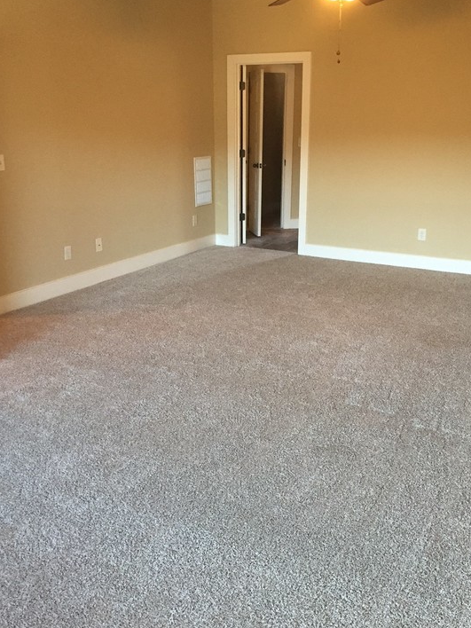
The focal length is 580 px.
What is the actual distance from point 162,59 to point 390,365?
3.93 metres

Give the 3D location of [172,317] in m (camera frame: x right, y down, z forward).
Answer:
(-0.49, 0.03, 4.55)

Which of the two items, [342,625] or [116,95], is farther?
[116,95]

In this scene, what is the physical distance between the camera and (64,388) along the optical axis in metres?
3.39

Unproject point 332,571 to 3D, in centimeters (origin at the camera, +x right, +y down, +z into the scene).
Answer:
(33, 89, 205)

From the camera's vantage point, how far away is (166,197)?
619cm

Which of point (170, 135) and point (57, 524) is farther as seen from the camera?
point (170, 135)

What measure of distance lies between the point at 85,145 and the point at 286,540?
4.01 meters

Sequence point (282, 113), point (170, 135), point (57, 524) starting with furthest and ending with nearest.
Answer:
point (282, 113)
point (170, 135)
point (57, 524)

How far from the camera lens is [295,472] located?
2604 millimetres

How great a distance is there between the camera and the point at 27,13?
4.39m

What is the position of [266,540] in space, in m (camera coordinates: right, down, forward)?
(0.12, 0.84, 2.20)

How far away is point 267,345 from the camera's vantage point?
3994 millimetres

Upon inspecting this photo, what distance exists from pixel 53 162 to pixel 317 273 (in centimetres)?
267

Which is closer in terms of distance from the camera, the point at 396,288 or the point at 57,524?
the point at 57,524

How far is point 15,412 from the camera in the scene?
3122mm

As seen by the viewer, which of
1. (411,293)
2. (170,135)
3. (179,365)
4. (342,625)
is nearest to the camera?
(342,625)

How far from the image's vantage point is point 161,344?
402 centimetres

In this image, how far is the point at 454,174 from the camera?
220 inches

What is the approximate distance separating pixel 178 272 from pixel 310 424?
3166mm

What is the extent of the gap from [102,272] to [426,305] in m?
2.95

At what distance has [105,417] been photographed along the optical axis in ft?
10.1

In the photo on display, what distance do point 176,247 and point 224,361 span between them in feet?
9.76
